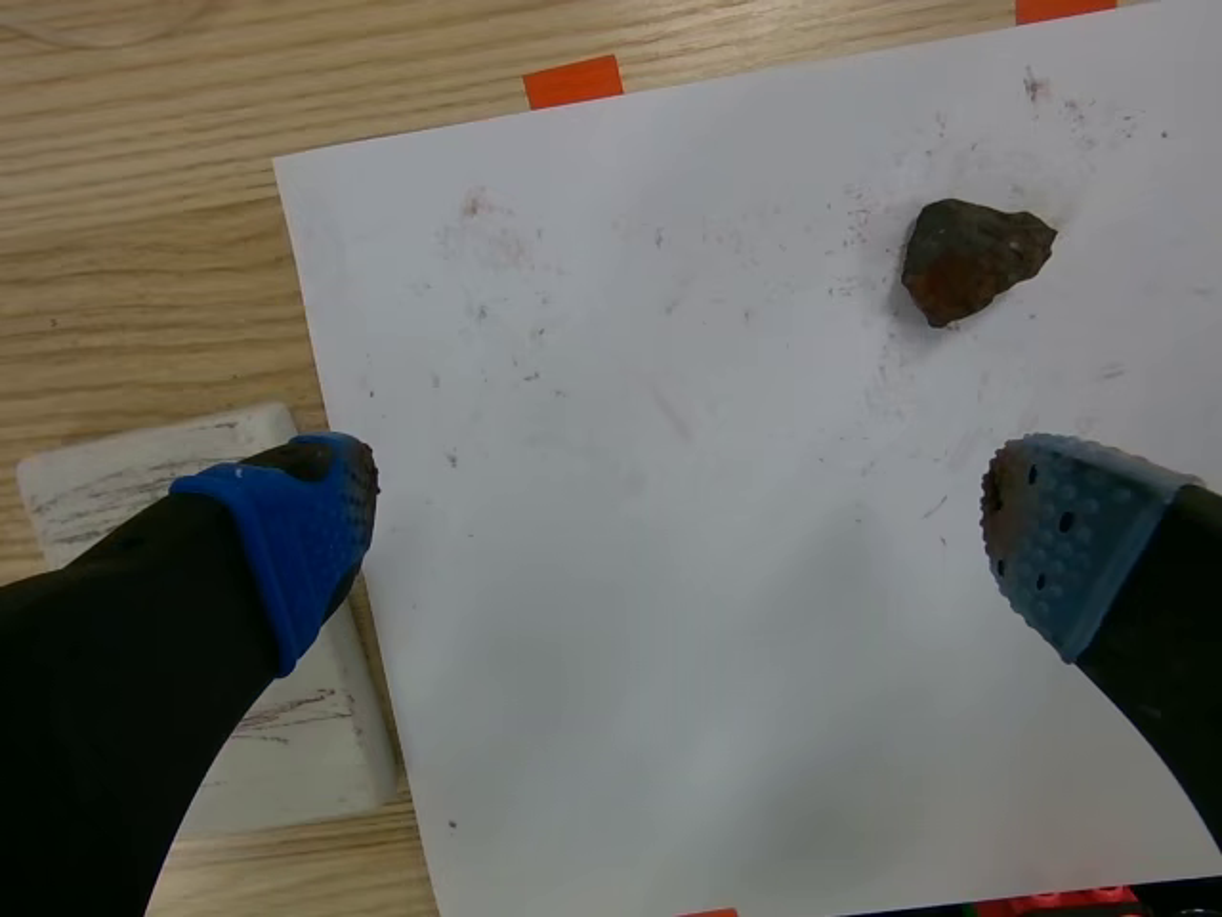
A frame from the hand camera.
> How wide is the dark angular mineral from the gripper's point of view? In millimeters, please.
27
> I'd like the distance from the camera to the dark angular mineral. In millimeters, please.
148
